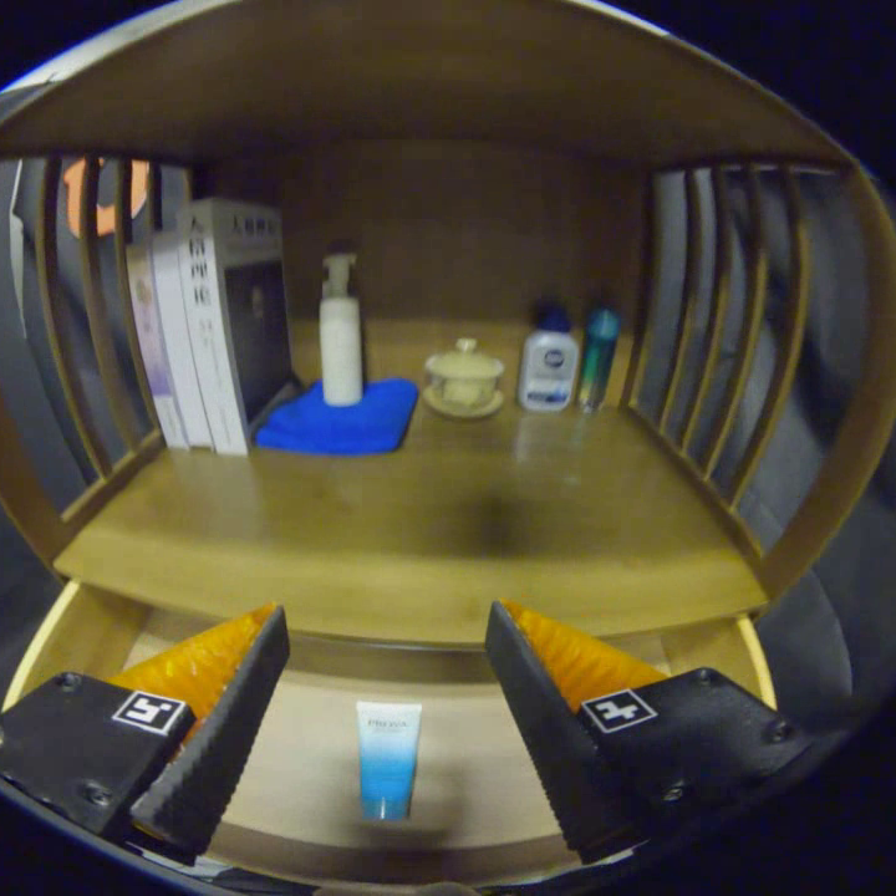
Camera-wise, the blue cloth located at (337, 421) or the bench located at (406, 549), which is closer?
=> bench
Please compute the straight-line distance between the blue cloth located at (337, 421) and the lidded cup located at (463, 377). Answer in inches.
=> 5.3
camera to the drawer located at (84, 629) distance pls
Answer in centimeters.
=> 21.0
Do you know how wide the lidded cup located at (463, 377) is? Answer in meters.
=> 0.077
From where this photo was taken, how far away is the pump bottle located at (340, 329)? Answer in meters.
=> 0.402
